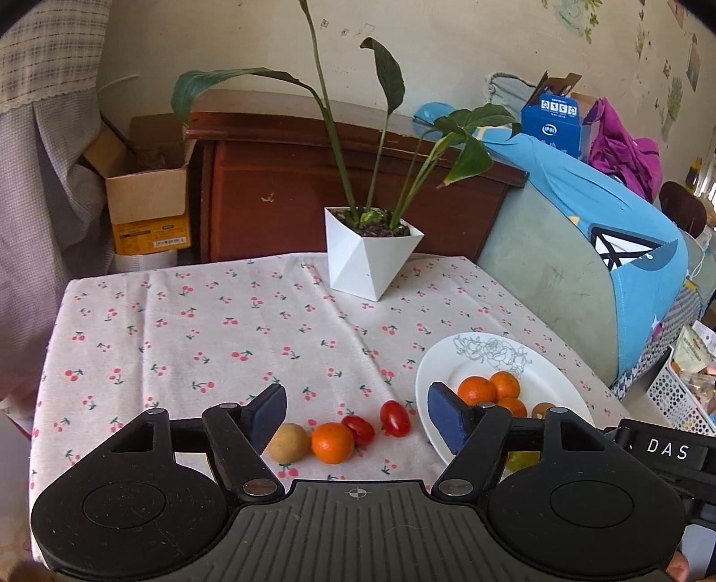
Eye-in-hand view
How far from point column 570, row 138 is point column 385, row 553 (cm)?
70 cm
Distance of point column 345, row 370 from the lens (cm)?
29 cm
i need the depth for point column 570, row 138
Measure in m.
0.48 m
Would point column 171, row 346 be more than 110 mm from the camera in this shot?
yes
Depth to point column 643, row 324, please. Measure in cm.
33 cm
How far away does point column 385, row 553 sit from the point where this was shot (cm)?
4 cm
